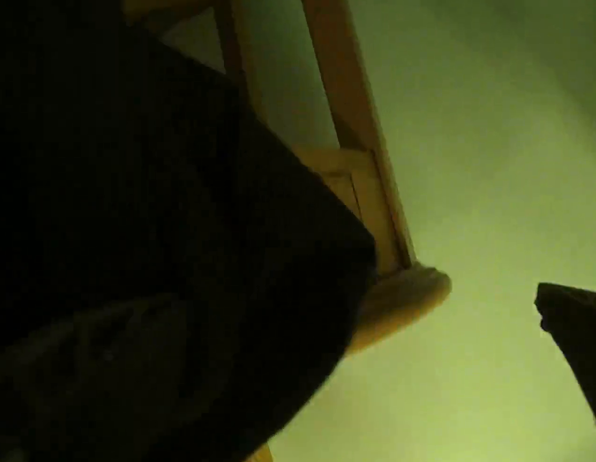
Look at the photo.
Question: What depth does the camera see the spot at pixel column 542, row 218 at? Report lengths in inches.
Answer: 24.0

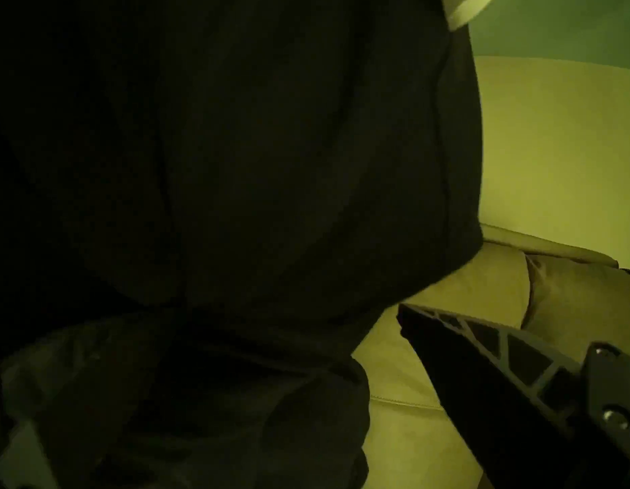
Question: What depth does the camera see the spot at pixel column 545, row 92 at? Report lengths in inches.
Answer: 40.2

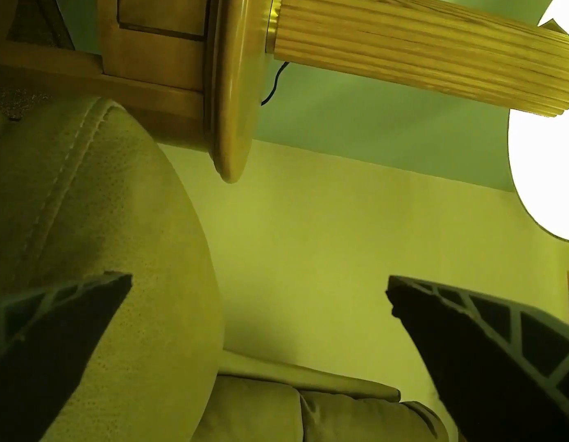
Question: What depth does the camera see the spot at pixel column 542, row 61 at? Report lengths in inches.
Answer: 18.7

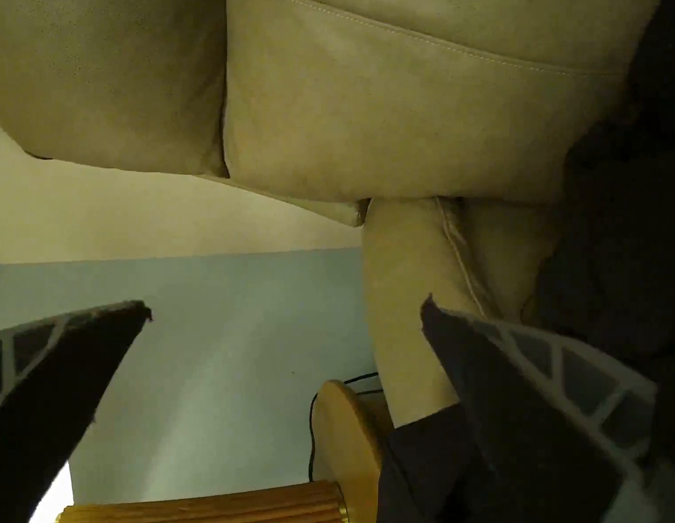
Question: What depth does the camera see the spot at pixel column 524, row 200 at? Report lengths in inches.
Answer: 16.5

